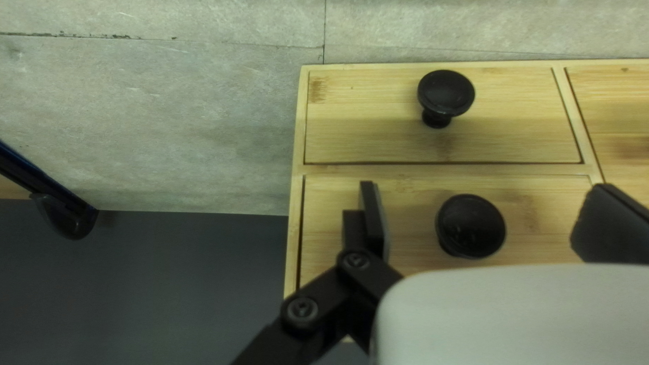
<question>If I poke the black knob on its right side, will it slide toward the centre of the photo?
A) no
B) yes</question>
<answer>B</answer>
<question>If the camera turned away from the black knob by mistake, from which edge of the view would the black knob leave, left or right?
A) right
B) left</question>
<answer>A</answer>
